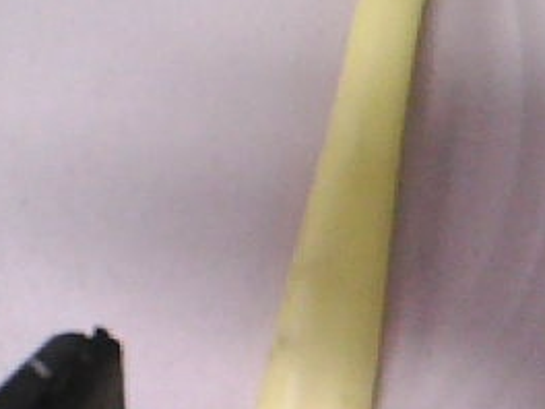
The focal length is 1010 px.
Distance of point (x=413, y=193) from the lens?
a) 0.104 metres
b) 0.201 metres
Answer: b
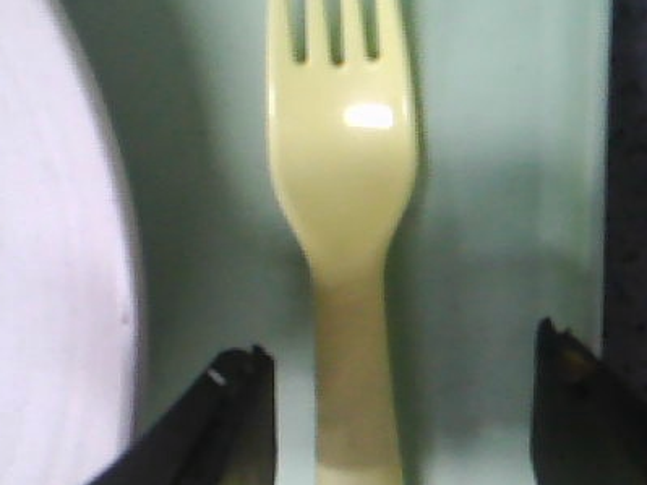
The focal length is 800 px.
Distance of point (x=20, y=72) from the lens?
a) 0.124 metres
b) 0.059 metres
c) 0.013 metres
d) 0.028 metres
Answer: a
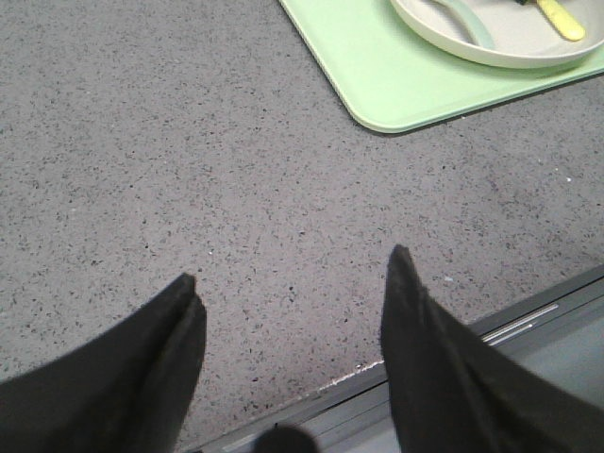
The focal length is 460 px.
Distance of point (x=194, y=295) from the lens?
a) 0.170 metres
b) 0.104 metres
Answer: b
